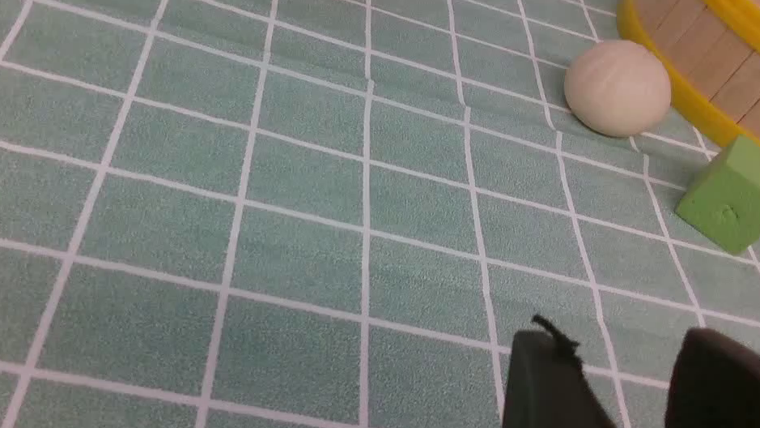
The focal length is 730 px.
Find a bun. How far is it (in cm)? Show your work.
Position in the image: (617, 87)
Edge pixels: (591, 47), (643, 131)
Size in pixels = √((643 - 591)² + (131 - 47)²) = 99 px
Real size ≈ 4.7 cm
Distance from the camera = focal length × real size / size in pixels = 730 × 4.7 / 99 = 34.7 cm
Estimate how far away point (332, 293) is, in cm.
24.1
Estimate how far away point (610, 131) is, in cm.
35.8
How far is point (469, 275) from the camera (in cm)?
26.8
